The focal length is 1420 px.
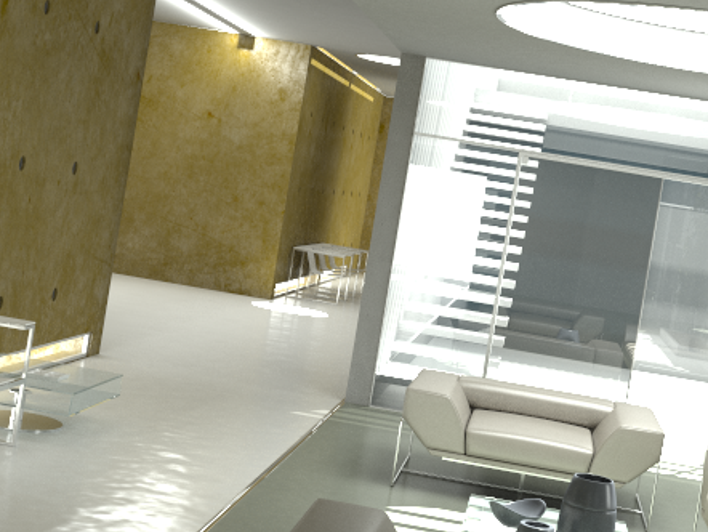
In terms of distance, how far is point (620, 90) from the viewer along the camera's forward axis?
10.6 metres

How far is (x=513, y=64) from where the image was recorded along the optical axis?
10269 mm

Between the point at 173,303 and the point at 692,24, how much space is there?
28.4 ft

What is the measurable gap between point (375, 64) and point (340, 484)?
12218mm

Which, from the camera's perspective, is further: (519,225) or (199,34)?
(199,34)

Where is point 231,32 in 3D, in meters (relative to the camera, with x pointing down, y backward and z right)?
(-2.99, -18.19, -1.57)

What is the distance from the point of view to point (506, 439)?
800 centimetres

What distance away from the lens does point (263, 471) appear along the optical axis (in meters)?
7.99

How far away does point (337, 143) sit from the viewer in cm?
2150

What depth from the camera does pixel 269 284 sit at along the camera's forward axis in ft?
59.9

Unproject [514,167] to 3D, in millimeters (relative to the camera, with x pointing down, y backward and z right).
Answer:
(-746, -10686, 1219)

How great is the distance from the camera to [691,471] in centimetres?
1019

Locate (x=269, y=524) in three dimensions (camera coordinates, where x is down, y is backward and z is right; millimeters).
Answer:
(1229, -6856, -397)

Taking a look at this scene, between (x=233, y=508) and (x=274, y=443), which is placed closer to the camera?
(x=233, y=508)

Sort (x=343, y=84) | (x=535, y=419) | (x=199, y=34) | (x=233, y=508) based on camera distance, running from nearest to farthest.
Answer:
(x=233, y=508) < (x=535, y=419) < (x=199, y=34) < (x=343, y=84)

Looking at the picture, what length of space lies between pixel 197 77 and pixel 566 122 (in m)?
8.57

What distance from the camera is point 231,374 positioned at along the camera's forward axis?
1144cm

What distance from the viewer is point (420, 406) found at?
8069 millimetres

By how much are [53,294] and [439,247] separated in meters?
2.85

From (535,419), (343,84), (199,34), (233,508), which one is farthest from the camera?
(343,84)

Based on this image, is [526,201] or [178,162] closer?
[526,201]

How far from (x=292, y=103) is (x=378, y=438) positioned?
361 inches

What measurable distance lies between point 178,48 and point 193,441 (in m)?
10.6
